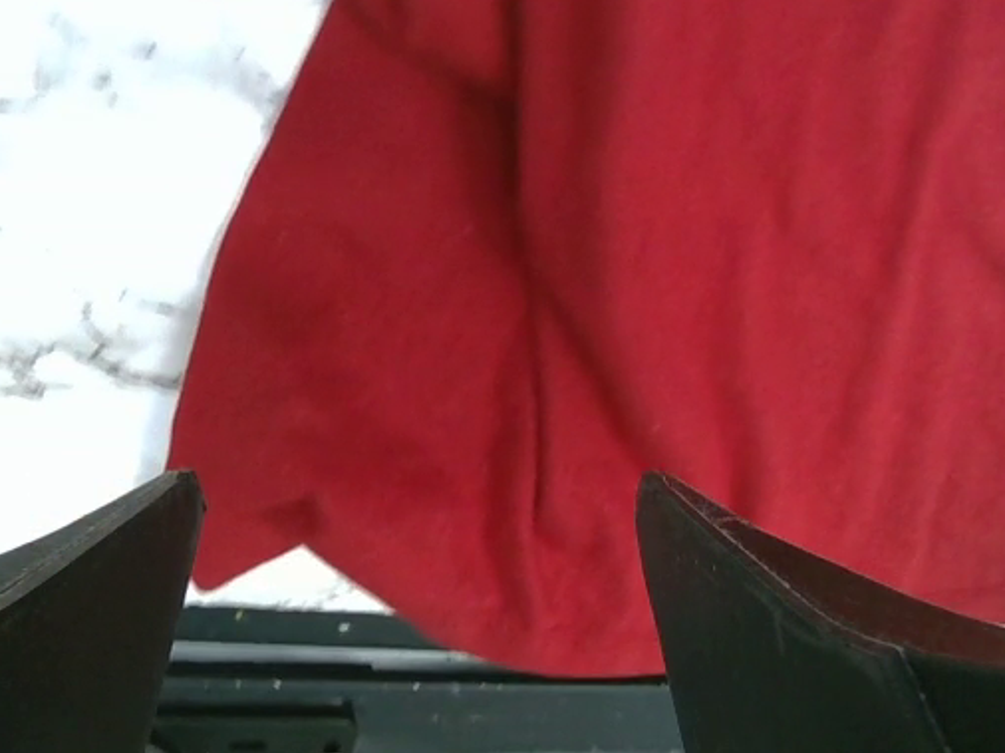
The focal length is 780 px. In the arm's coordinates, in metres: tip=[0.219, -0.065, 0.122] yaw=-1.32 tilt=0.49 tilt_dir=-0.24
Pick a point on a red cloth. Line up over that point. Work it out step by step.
Red cloth: at (692, 193)
Where the gripper would land: (346, 309)
Offset right in the picture ≈ 0.113 m
Offset up in the picture ≈ 0.031 m
Picture right, in the arm's axes = (cos(yaw), sin(yaw)) = (cos(-1.32), sin(-1.32)) = (0.248, -0.969)
Picture up, in the arm's axes = (-sin(yaw), cos(yaw)) = (0.969, 0.248)
Move = offset right * picture right + offset up * picture up = 0.113 * (0.248, -0.969) + 0.031 * (0.969, 0.248) = (0.058, -0.102) m
Goal = tip + move = (0.219, -0.065) + (0.058, -0.102) = (0.277, -0.167) m
Distance to move = sqrt(0.058^2 + (-0.102)^2) = 0.117 m
Lined up before moving (within 0.02 m)? 0.117 >= 0.02, so no
